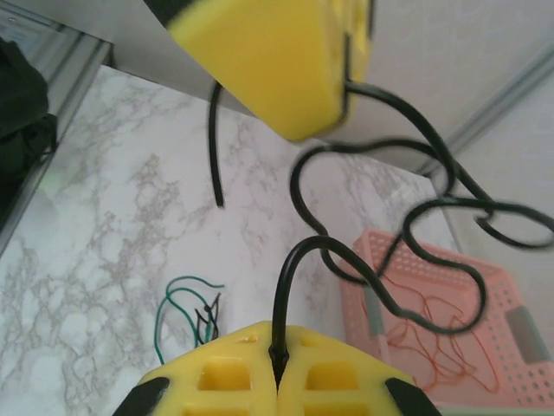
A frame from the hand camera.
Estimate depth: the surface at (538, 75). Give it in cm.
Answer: 62.9 centimetres.
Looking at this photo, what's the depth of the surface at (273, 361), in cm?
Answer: 7.0 centimetres.
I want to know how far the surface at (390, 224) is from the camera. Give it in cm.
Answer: 62.8 centimetres.
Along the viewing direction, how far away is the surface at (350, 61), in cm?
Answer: 8.6 centimetres.
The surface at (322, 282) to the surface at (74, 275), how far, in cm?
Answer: 30.6 centimetres.
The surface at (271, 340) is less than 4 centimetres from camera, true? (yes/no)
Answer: No.
